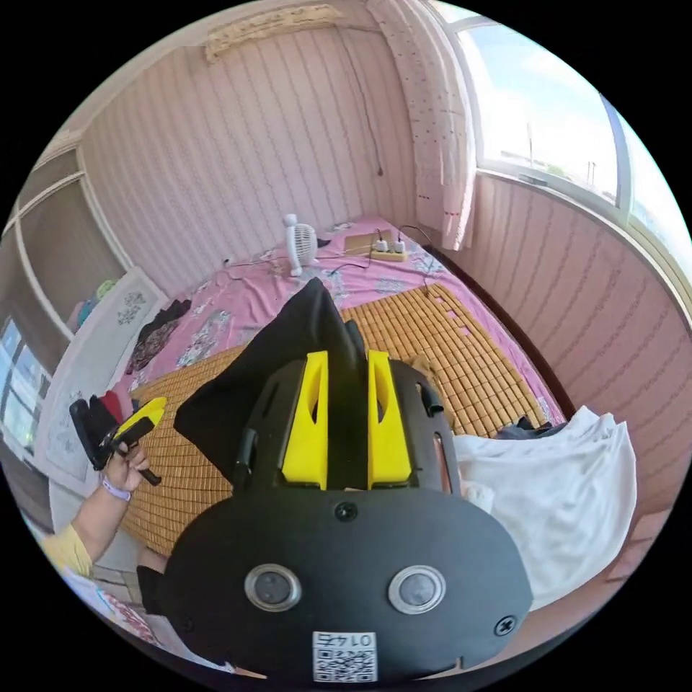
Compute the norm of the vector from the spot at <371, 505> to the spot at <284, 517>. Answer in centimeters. Approximately 2.4 cm.
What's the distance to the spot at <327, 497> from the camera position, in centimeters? I'd estimate 4.7 cm.
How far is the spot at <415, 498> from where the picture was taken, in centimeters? The camera is 4.6 cm from the spot at <415, 498>.
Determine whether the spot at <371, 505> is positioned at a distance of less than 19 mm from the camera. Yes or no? no
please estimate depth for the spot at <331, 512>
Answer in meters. The depth is 0.043 m.
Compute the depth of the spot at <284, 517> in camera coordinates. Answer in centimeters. It's about 4.1 cm away.
